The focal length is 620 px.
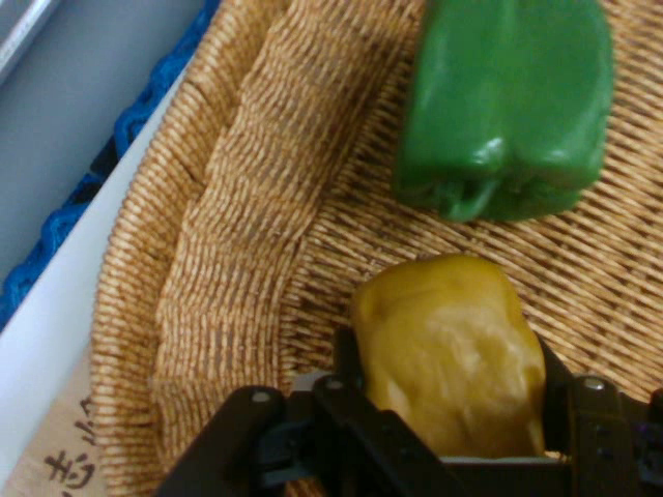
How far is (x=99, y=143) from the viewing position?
53.1cm

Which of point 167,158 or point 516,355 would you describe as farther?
point 167,158

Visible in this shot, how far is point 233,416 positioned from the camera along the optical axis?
0.123m

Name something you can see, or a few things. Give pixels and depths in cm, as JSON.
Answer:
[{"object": "yellow pepper", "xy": [435, 312], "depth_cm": 15.9}, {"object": "woven basket floor", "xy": [219, 260], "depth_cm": 22.6}]

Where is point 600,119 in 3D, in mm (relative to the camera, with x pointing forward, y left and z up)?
(189, -80, 38)

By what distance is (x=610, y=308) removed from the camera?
9.47 inches

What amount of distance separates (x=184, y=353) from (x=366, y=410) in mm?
111

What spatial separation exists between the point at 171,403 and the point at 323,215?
9.0cm

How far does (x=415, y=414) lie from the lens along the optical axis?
0.495 feet

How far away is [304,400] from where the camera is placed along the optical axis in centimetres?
13.7

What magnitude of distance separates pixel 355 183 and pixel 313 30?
6.0cm

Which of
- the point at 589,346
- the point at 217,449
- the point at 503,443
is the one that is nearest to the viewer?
the point at 217,449

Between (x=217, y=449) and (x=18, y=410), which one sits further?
(x=18, y=410)

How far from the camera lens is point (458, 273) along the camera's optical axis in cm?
16.7

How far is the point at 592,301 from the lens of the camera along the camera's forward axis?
0.789 feet

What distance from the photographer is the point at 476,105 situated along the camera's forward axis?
0.190 m

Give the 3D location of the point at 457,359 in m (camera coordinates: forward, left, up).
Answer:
(0.154, -0.031, -0.028)

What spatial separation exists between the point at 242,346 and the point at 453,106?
0.114 metres
